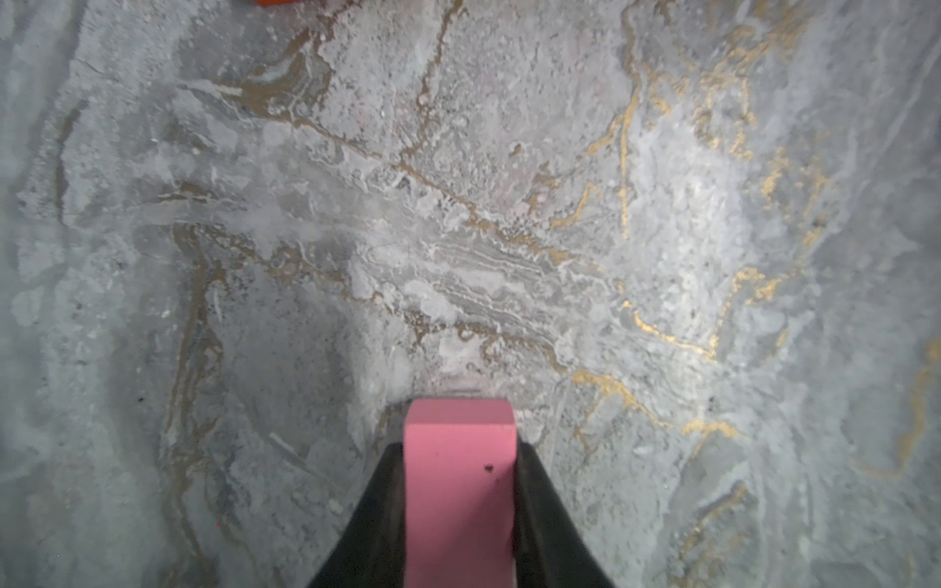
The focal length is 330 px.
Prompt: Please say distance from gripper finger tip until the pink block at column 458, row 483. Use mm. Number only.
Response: 15

